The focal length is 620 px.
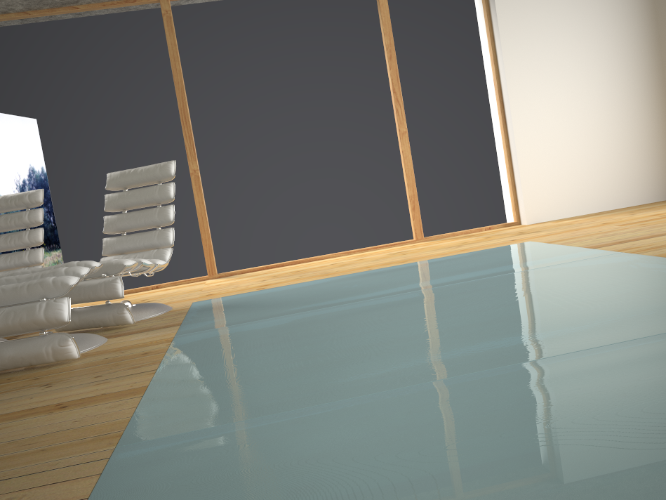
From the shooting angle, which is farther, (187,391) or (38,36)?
(38,36)

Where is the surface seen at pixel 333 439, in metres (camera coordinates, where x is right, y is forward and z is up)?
(0.00, 1.49, -0.45)

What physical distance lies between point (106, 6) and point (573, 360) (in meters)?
4.86

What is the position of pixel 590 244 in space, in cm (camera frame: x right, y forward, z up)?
(160, 387, 3)

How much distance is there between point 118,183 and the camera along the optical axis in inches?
170

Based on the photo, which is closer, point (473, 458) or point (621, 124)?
point (473, 458)

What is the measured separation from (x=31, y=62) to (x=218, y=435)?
459cm

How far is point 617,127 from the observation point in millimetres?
5719

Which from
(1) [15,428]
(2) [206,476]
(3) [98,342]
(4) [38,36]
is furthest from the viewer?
(4) [38,36]

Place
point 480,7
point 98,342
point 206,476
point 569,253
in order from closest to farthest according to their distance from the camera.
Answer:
point 206,476 < point 98,342 < point 569,253 < point 480,7

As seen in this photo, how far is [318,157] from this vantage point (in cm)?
550

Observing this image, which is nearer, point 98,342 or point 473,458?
point 473,458

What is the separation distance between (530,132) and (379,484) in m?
4.93

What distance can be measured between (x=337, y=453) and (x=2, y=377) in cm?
204

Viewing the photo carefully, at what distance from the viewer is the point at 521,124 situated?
559 centimetres

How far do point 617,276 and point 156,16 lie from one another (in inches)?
167

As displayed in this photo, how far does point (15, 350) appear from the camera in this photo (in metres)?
2.81

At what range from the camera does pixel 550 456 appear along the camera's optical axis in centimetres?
123

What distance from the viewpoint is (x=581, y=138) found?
18.6ft

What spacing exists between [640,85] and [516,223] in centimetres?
171

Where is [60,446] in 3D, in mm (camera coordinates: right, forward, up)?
(-760, 1749, -548)

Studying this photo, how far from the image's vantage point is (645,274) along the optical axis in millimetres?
2752

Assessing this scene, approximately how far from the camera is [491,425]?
142 cm
